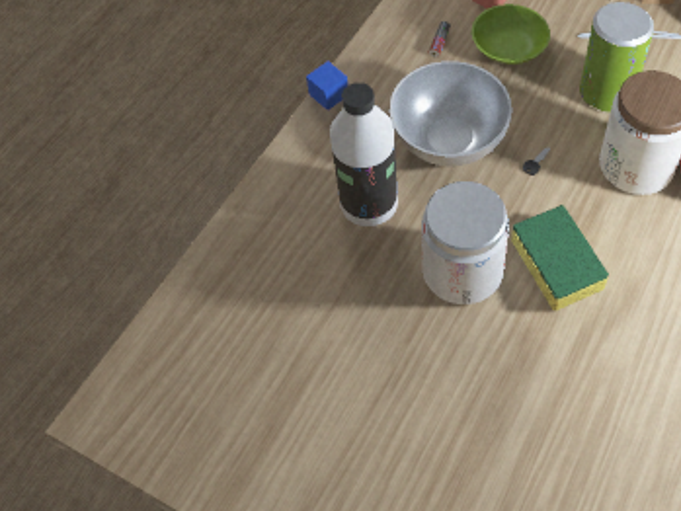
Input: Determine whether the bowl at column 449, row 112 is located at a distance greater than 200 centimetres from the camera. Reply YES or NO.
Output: NO
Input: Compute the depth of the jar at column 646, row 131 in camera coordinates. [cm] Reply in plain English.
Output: 88.0 centimetres, roughly.
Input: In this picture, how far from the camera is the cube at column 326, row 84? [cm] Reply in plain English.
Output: Somewhere near 104.3 centimetres.
